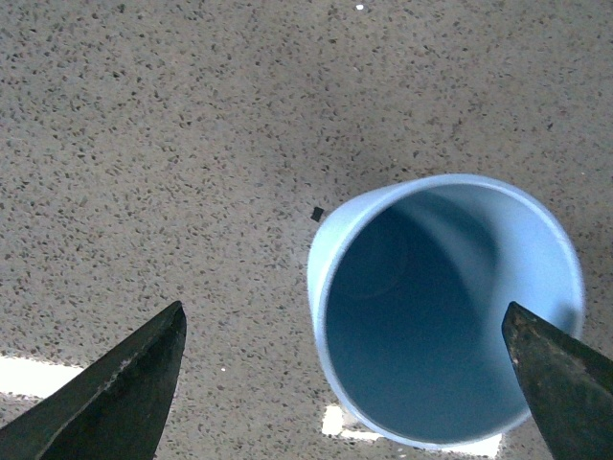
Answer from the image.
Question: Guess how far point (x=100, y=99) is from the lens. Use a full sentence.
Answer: The camera is separated from point (x=100, y=99) by 7 inches.

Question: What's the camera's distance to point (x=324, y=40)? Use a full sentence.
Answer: Point (x=324, y=40) has a depth from the camera of 8 inches.

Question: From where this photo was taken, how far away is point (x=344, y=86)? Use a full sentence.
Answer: Measured from the camera, point (x=344, y=86) is 8 inches away.

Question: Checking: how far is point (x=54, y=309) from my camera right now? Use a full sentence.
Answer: The z-distance from the camera to point (x=54, y=309) is 8 inches.

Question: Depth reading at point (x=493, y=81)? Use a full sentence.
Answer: In camera coordinates, point (x=493, y=81) has a depth of 8 inches.

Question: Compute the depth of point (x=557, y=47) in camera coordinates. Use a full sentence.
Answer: From the lens, point (x=557, y=47) is about 8 inches away.

